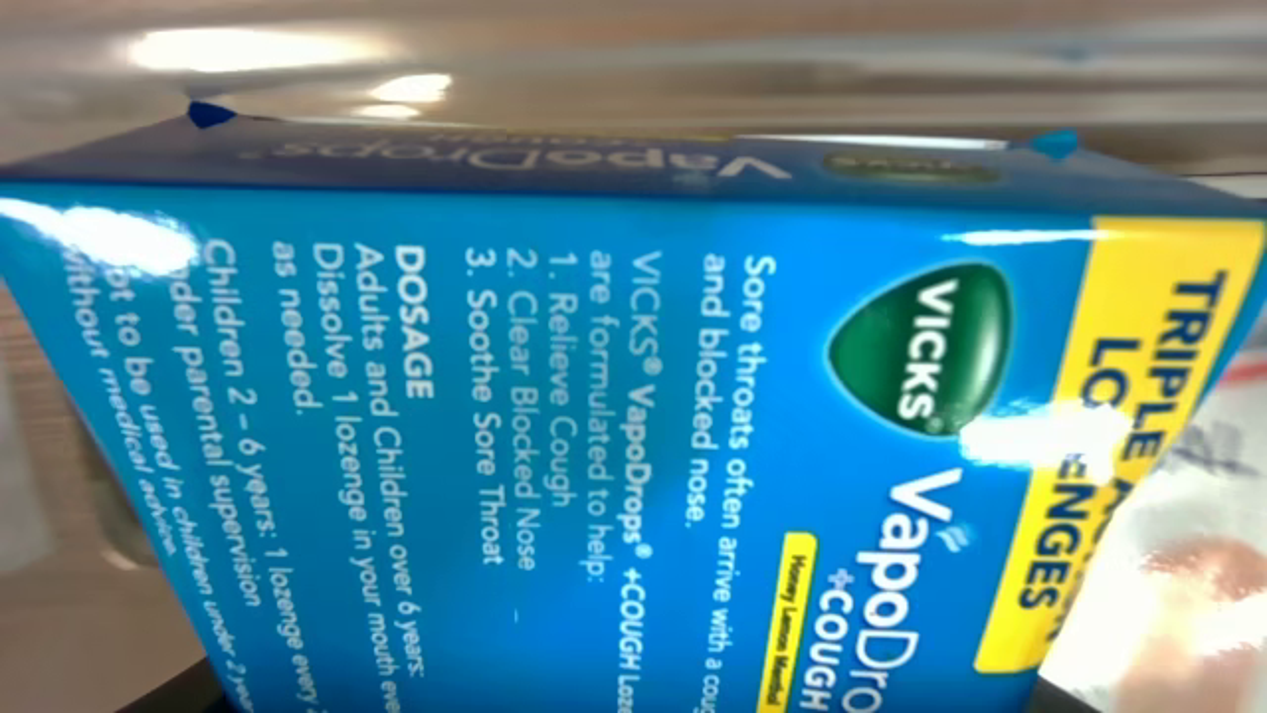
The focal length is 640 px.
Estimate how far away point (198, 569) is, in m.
0.053
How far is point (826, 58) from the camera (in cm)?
11.5
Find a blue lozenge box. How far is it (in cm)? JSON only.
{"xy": [626, 424], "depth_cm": 4.6}
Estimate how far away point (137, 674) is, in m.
0.183
